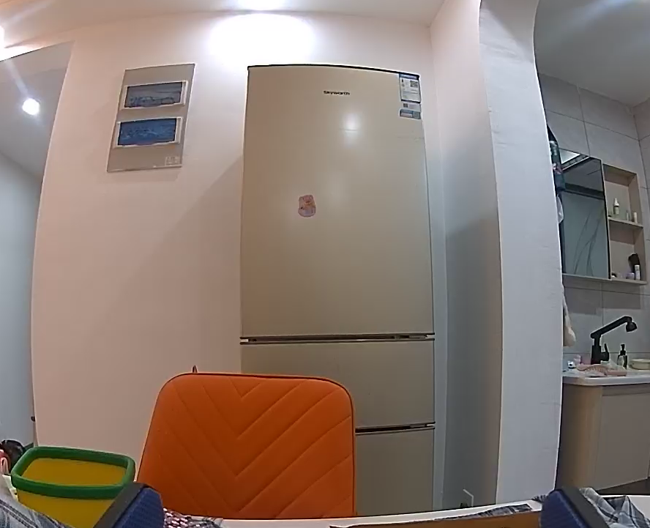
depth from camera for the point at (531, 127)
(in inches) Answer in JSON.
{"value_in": 56.3}
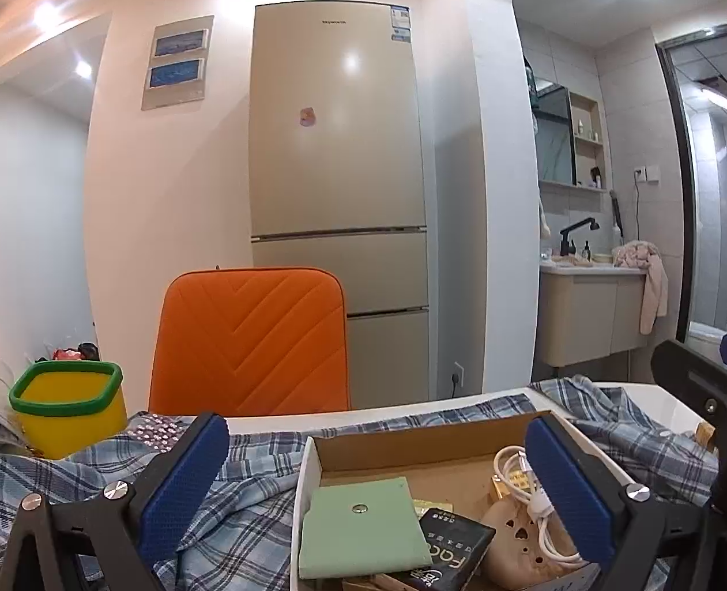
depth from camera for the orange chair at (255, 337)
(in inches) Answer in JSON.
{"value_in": 19.5}
